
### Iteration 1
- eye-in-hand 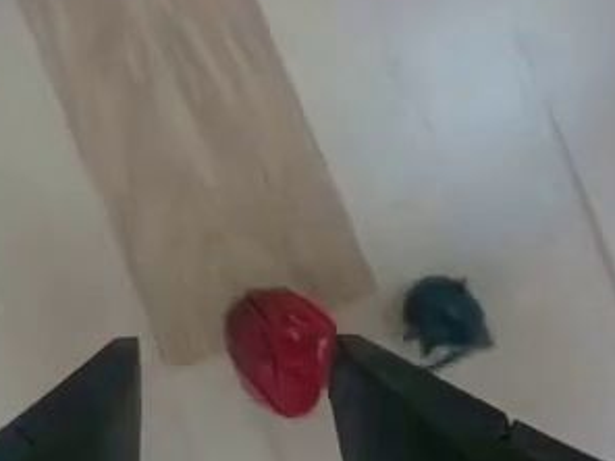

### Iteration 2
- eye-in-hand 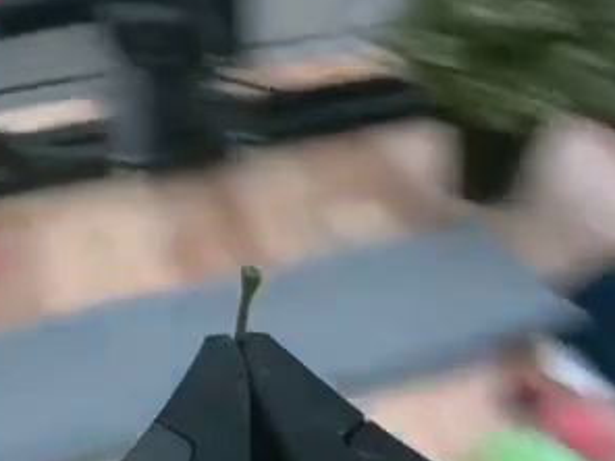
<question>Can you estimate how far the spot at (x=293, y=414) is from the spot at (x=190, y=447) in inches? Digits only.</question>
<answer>0.6</answer>
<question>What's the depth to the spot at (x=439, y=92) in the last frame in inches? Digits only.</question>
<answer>18.0</answer>
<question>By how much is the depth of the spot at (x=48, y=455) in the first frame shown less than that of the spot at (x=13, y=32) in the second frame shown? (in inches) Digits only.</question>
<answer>31.5</answer>
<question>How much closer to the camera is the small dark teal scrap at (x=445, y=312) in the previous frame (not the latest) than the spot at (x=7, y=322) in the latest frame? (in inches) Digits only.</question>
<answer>11.6</answer>
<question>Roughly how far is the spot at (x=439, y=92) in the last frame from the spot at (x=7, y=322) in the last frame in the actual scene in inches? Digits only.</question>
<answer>12.9</answer>
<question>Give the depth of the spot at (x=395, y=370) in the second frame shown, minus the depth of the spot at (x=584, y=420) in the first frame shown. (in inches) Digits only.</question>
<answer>10.3</answer>
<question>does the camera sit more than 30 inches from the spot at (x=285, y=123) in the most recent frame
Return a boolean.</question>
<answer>false</answer>
